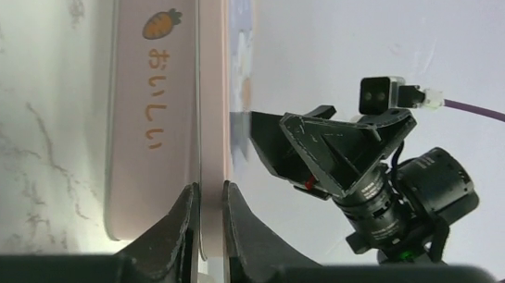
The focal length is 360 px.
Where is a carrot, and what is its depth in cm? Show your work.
Location: (162, 22)
Edge pixels: (147, 38), (175, 10)
Size in pixels = sqrt((175 - 147)^2 + (38 - 10)^2) = 40 px
Real size: about 2.1 cm
Distance from the camera = focal length * real size / size in pixels = 360 * 2.1 / 40 = 18.9 cm
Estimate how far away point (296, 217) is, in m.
0.646
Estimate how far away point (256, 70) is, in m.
0.567
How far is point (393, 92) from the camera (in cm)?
36.6
